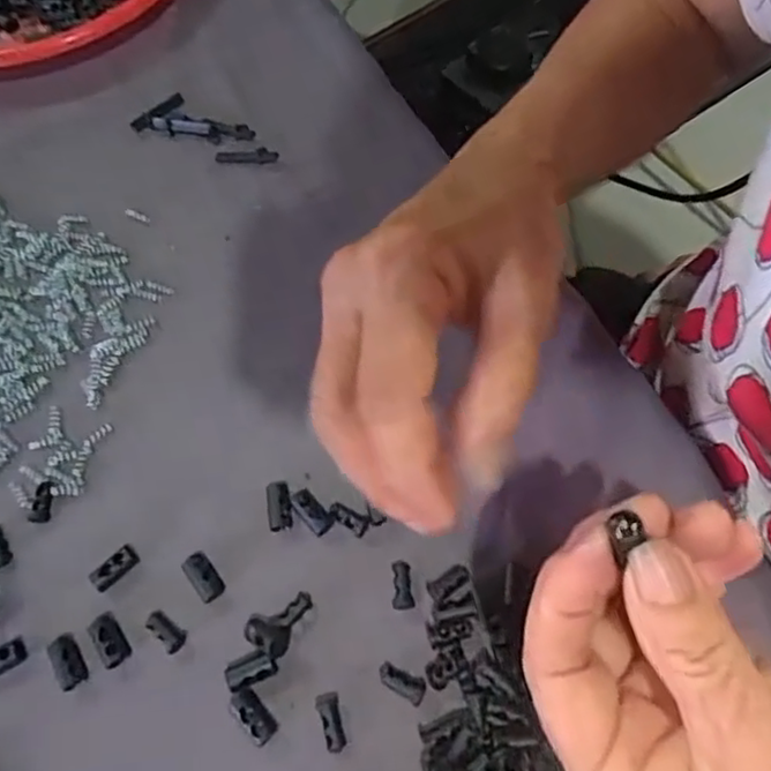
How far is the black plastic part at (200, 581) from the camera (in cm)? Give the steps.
Opposite edges: (190, 554), (217, 598)
Real size ≈ 2.1 cm
Size in pixels = sqrt((217 - 190)^2 + (598 - 554)^2) = 52 px
Focal length ≈ 740 px
Depth = focal length * real size / size in pixels = 740 * 2.1 / 52 = 29.9 cm
